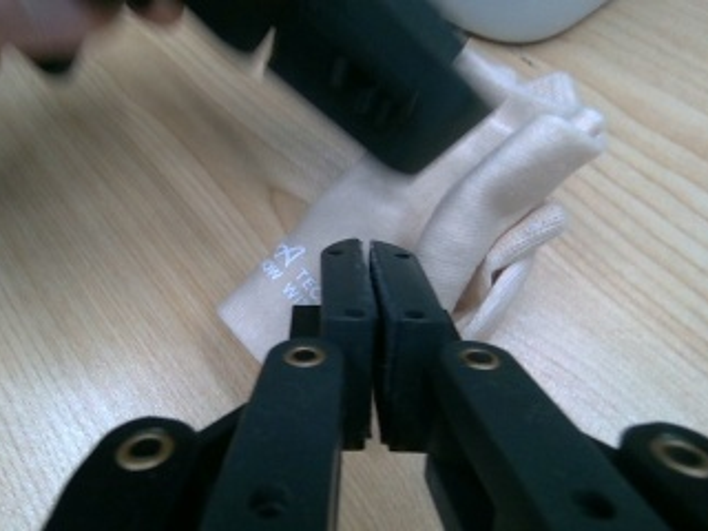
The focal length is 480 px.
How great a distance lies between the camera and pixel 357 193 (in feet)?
0.368

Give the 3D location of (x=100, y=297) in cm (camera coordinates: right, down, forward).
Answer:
(-7.1, 0.9, 13.0)

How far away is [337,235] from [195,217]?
58mm

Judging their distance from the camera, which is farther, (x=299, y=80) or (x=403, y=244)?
(x=403, y=244)

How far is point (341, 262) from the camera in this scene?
0.298 feet

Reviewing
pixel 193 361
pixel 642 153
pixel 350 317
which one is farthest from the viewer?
pixel 642 153

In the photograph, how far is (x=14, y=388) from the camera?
11.7cm

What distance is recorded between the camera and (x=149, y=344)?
124 mm

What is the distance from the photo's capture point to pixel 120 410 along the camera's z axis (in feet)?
0.379

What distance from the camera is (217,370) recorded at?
0.397 feet

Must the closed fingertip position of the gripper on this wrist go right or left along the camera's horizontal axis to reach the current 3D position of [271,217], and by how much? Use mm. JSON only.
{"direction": "left", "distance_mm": 27}

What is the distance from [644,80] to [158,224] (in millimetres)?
174

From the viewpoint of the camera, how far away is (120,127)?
161 mm

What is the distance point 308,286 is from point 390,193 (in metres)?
0.030

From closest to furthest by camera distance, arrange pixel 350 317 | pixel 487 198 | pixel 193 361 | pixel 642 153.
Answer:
pixel 350 317
pixel 487 198
pixel 193 361
pixel 642 153

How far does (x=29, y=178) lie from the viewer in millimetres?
150

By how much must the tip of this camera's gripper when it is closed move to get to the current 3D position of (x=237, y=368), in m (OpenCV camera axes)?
(-0.032, 0.020, 0.009)

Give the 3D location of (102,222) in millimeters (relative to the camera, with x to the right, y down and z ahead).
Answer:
(-77, -13, 142)

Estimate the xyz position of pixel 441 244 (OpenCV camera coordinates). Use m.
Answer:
(0.018, -0.004, 0.099)

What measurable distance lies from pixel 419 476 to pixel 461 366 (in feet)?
0.183

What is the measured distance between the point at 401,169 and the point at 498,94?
0.044 meters

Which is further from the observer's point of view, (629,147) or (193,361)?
(629,147)

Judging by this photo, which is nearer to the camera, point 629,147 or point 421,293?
point 421,293

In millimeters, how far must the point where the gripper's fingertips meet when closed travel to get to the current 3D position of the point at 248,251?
43

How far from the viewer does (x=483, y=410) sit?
5.8 centimetres

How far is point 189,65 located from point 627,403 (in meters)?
0.177

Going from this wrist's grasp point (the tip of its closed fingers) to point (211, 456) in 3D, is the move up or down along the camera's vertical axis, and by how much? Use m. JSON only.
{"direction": "down", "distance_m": 0.017}
